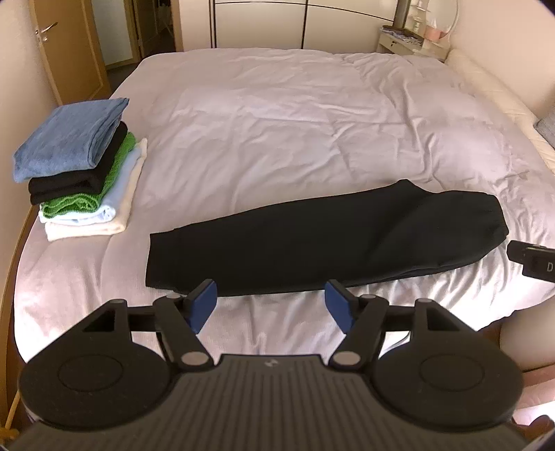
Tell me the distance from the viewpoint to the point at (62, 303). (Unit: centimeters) 35.5 cm
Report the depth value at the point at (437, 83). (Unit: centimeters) 94.7 cm
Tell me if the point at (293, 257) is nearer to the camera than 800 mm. yes
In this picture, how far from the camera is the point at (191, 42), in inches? 69.5 in
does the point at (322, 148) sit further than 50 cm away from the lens yes
